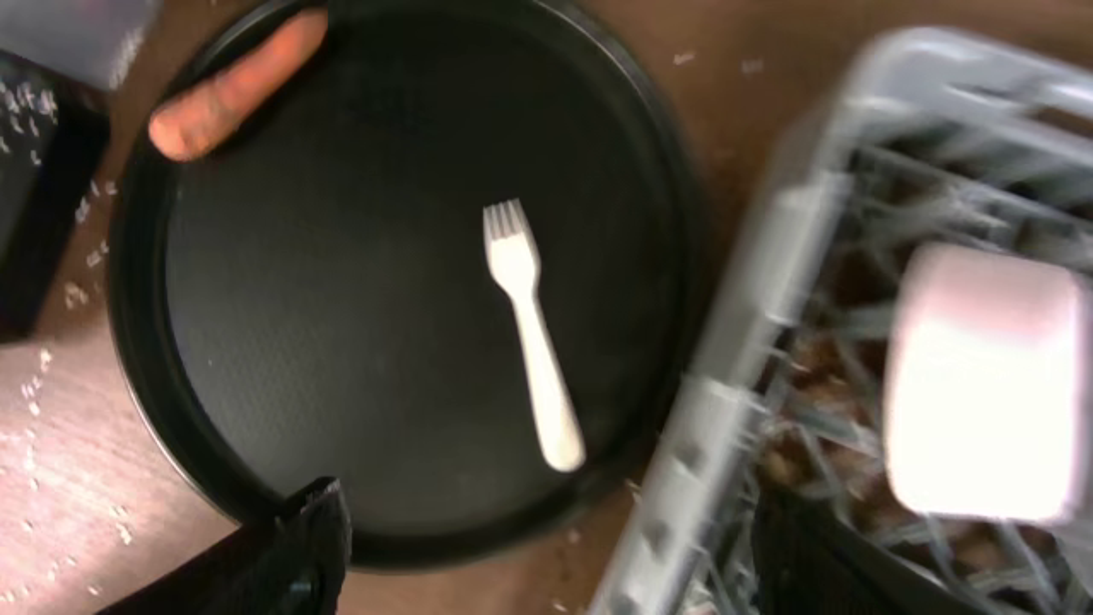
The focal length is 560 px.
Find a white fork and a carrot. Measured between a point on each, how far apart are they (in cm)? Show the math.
White fork: at (509, 245), depth ≈ 32.0 cm
Carrot: at (198, 118), depth ≈ 33.1 cm
Offset across the image ≈ 20.3 cm
Depth offset = 33.1 - 32.0 = 1.1 cm
Total distance = √(offset across the image² + depth offset²) = √(20.3² + 1.1²) = 20.3 cm
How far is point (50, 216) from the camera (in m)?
0.348
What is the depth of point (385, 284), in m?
0.339
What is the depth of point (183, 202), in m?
0.357
